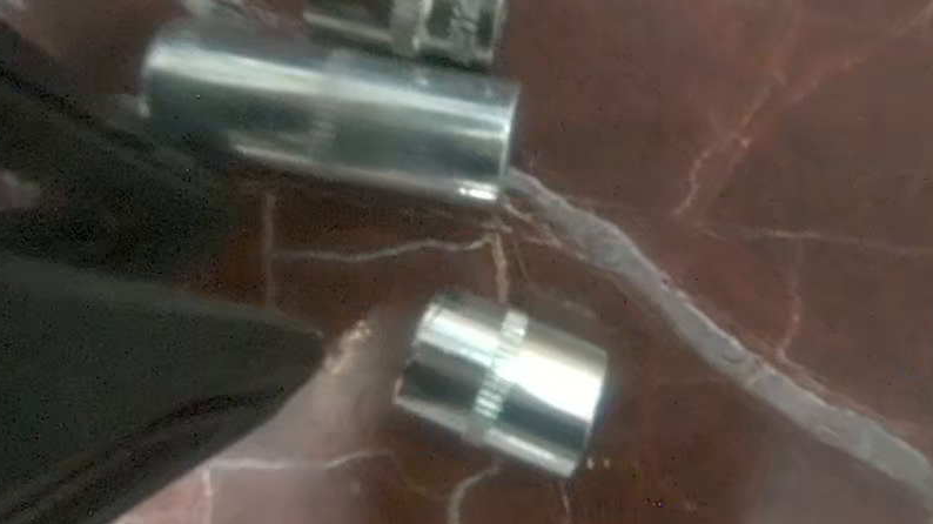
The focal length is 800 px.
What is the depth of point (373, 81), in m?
0.106
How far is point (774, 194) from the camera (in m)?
0.114
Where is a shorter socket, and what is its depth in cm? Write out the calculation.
Location: (505, 381)
Edge pixels: (412, 346), (597, 414)
Size in the image = √((597 − 412)² + (414 − 346)²) = 197 px
True size ≈ 2.5 cm
Depth = focal length × true size / size in the image = 800 × 2.5 / 197 = 10.2 cm
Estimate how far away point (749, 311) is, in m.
0.115
